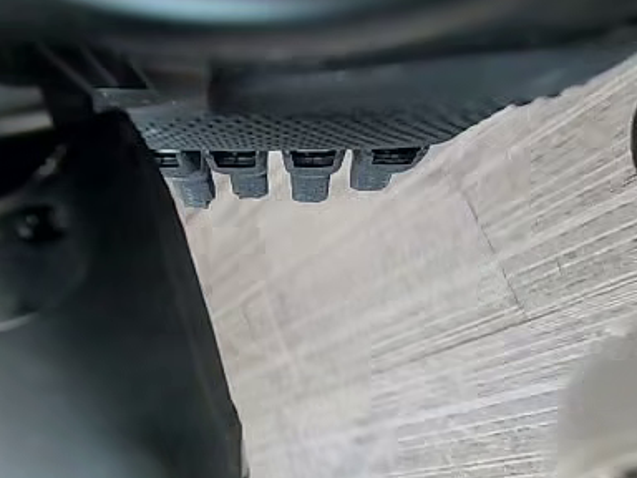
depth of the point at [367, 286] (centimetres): 86.3
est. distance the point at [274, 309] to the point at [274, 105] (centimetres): 98.8
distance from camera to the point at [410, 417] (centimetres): 81.5
